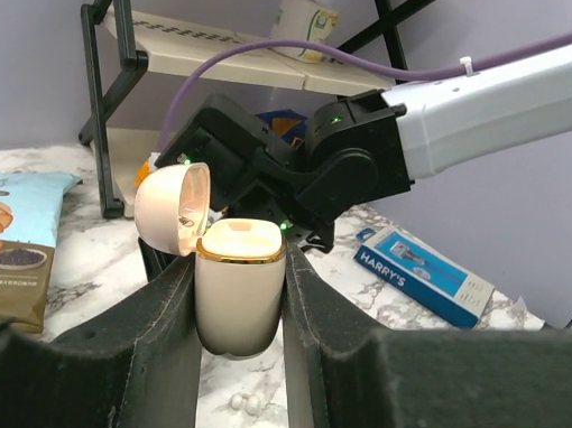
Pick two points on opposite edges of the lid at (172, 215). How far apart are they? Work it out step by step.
Actual span ≈ 2.3 cm
Endpoints: (172, 166), (172, 253)
Span in the image = 253 − 166 = 87 px
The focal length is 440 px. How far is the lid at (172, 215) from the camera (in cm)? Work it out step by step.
Depth = focal length × actual span / span in the image = 440 × 2.3 / 87 = 11.6 cm
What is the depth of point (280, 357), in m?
0.032
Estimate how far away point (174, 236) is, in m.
0.111
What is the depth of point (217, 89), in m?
0.879
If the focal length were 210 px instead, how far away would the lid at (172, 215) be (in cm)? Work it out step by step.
Depth = focal length × actual span / span in the image = 210 × 2.3 / 87 = 5.6 cm
